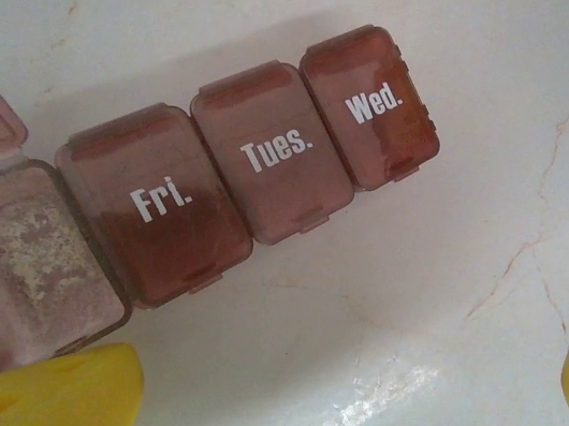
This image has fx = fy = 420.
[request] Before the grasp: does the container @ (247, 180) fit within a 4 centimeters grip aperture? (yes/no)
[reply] Yes
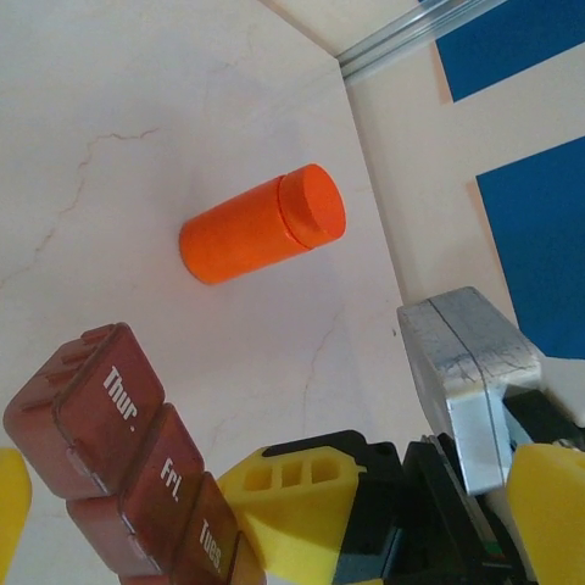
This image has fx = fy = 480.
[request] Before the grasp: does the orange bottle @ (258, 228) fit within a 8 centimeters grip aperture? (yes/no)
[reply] Yes
